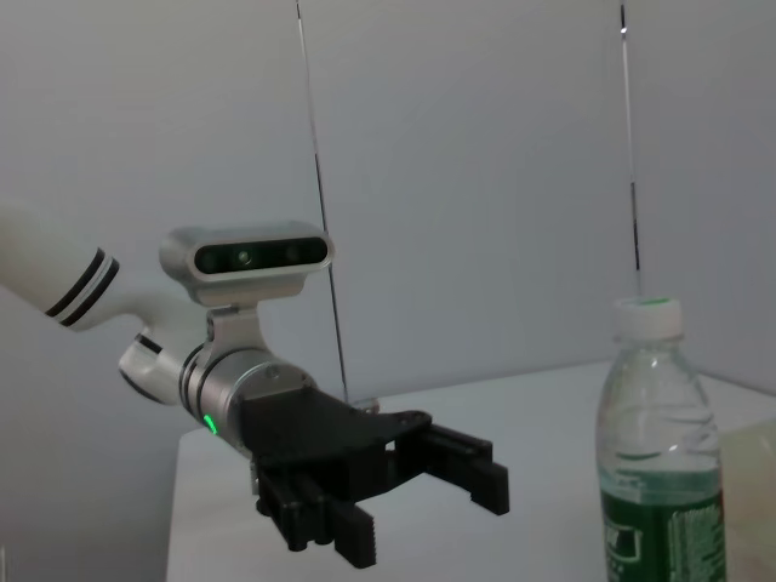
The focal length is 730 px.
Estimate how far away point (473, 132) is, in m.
0.882
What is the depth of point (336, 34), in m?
0.830
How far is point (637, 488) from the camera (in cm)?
35.7
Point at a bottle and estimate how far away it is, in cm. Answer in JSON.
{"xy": [660, 474], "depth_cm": 35.3}
